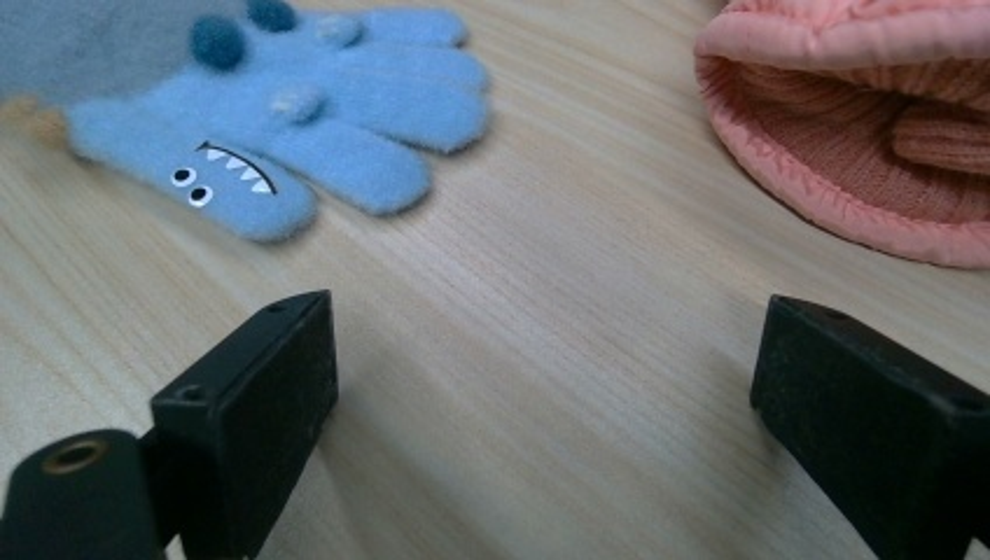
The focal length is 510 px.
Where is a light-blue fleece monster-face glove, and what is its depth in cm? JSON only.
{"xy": [304, 94], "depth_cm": 12.8}
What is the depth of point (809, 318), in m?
0.075
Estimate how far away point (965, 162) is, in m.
0.099
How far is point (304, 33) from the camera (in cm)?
14.1
